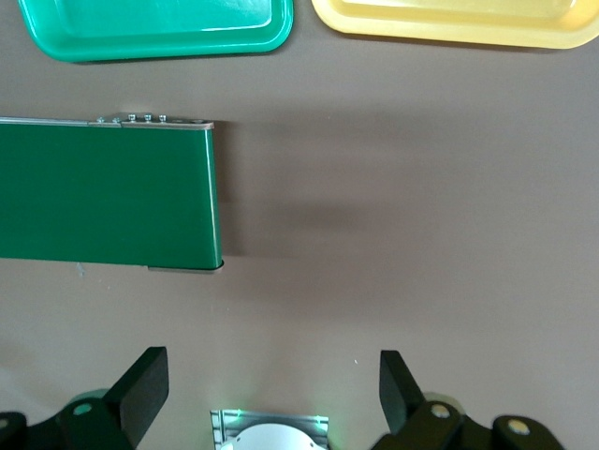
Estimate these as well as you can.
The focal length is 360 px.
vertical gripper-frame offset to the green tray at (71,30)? up by 0.23m
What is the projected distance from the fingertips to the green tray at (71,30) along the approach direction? 0.23m
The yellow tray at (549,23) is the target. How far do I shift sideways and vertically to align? right by 0.24m; up by 0.22m
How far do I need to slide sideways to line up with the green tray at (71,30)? left by 0.22m
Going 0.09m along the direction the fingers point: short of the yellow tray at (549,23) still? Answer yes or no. yes
